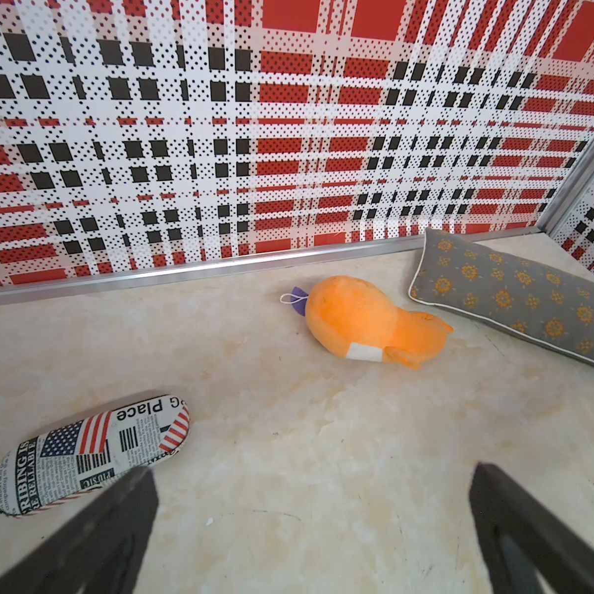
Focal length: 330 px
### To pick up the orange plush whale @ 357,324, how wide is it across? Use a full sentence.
The width across the orange plush whale @ 357,324 works out to 8.3cm.

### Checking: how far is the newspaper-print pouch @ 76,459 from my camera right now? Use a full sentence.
Relative to the camera, the newspaper-print pouch @ 76,459 sits at a depth of 30.6cm.

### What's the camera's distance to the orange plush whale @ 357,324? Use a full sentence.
By my estimate, the orange plush whale @ 357,324 is 40.2cm from the camera.

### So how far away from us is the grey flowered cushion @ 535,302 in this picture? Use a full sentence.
Looking through the camera, the grey flowered cushion @ 535,302 is about 51.9cm away.

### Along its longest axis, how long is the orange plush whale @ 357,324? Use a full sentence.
A ruler laid along the orange plush whale @ 357,324 would read about 18.2cm.

